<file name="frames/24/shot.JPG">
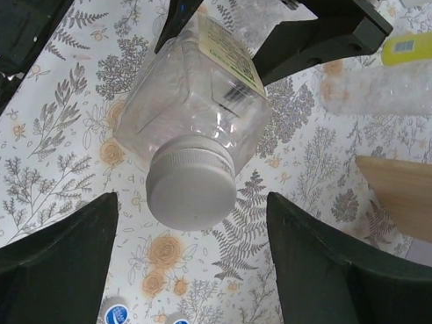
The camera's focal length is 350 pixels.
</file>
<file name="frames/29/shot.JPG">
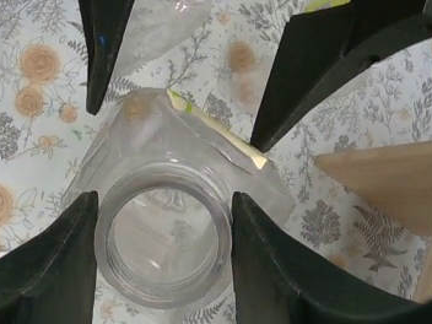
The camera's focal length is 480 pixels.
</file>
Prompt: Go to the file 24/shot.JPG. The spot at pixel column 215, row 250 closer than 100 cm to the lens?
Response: Yes

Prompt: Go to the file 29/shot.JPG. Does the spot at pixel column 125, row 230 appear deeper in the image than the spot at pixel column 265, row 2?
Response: No

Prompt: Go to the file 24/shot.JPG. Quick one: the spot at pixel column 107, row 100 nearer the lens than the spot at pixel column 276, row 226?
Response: No

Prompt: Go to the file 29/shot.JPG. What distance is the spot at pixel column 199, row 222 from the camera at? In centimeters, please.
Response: The estimated depth of the spot at pixel column 199, row 222 from the camera is 13.5 cm.

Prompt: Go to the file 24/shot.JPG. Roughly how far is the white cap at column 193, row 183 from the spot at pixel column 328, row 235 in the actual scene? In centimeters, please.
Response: Straight-line distance, the white cap at column 193, row 183 to the spot at pixel column 328, row 235: 6.3 cm.

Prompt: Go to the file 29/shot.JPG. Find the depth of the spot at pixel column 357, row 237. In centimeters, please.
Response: The range from the camera to the spot at pixel column 357, row 237 is 64.7 cm.

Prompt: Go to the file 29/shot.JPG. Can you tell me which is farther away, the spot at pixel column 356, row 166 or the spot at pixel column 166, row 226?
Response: As for the spot at pixel column 356, row 166 and the spot at pixel column 166, row 226, the farther away is the spot at pixel column 356, row 166.

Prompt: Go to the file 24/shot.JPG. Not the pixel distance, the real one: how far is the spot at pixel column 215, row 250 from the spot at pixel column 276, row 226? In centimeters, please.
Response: Between the spot at pixel column 215, row 250 and the spot at pixel column 276, row 226, the distance is 34.7 cm.

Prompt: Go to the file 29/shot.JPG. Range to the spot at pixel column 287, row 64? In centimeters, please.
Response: The spot at pixel column 287, row 64 is at a depth of 25.6 cm.

